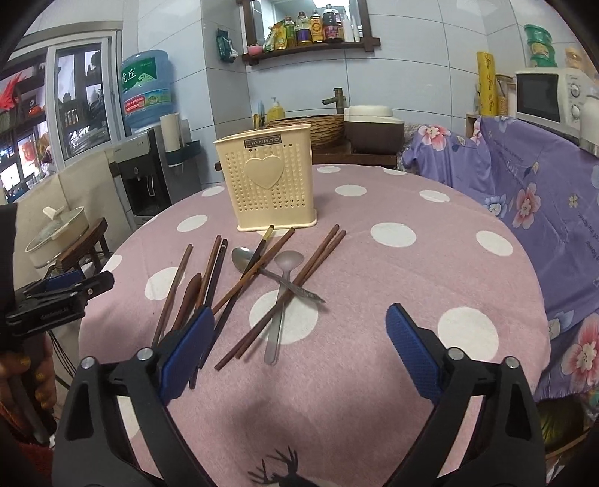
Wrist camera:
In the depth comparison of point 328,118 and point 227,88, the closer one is point 328,118.
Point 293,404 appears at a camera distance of 13.9 cm.
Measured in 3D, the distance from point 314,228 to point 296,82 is 113.0 cm.
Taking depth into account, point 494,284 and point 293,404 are 25.5 cm apart.
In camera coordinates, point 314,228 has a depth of 35.7 cm.
